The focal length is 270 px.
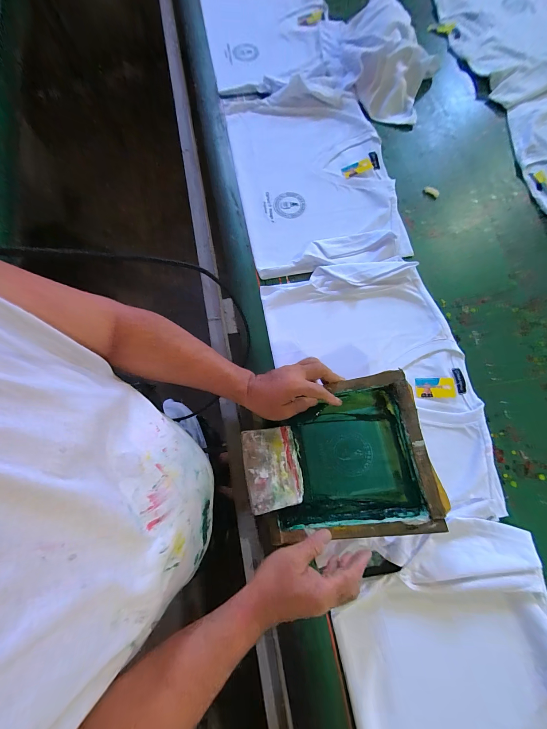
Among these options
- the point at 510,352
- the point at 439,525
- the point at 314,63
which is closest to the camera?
the point at 439,525

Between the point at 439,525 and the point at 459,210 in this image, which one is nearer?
the point at 439,525

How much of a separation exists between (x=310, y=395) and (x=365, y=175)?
571 millimetres

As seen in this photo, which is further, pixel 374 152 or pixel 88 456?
pixel 374 152

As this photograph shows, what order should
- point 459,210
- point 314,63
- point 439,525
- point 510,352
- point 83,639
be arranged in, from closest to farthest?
1. point 83,639
2. point 439,525
3. point 510,352
4. point 459,210
5. point 314,63

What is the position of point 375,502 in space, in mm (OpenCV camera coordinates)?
(166, 226, 445)

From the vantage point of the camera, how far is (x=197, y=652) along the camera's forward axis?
0.299 metres

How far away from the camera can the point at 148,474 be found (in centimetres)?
31.4

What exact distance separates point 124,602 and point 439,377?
57.9cm

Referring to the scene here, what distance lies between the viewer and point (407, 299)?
57.2cm

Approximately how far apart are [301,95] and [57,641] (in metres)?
1.064

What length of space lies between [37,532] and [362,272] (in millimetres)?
610

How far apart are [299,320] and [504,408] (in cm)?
43.3

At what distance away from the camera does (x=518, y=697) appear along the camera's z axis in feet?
1.363

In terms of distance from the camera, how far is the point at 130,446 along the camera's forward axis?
0.315 m

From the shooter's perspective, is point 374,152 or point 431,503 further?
point 374,152

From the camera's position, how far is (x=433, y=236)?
626mm

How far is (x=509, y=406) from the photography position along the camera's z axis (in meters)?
0.530

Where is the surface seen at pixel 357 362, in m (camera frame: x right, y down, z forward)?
(0.169, -0.005, 0.553)

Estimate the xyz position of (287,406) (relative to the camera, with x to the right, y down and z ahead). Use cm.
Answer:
(2.3, 6.8, 43.9)

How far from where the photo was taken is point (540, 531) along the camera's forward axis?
0.475 m

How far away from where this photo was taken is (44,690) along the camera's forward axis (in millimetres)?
183

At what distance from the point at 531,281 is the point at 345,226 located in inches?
16.55
